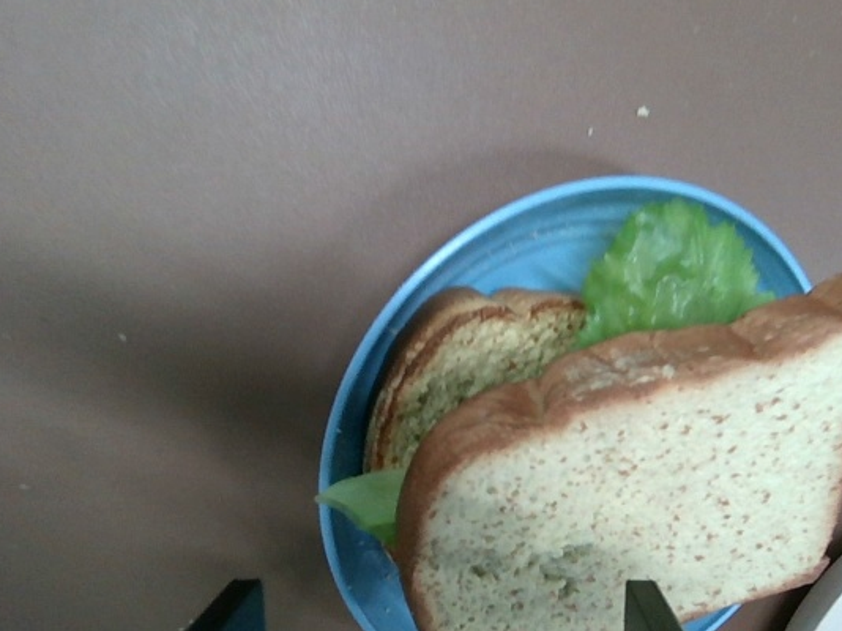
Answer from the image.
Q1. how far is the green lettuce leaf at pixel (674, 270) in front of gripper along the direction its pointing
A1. For the fingertips to be even with the green lettuce leaf at pixel (674, 270), the arm must advance 3.1 cm.

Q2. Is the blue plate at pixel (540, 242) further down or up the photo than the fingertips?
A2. In the photo, the blue plate at pixel (540, 242) appears further up.

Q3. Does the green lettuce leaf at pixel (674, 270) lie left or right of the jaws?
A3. The side of the gripper that the green lettuce leaf at pixel (674, 270) is on is the right.

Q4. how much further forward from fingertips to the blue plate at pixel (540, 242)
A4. The along-axis distance from the fingertips to the blue plate at pixel (540, 242) works out to 3.9 cm.

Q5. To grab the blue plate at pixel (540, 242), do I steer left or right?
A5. Relative to my fingers, the blue plate at pixel (540, 242) is on my right.

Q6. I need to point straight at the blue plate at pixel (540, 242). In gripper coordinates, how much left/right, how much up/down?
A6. To center the blue plate at pixel (540, 242) on the tool axis, the gripper moves 2.8 cm to the right and 9.7 cm up.

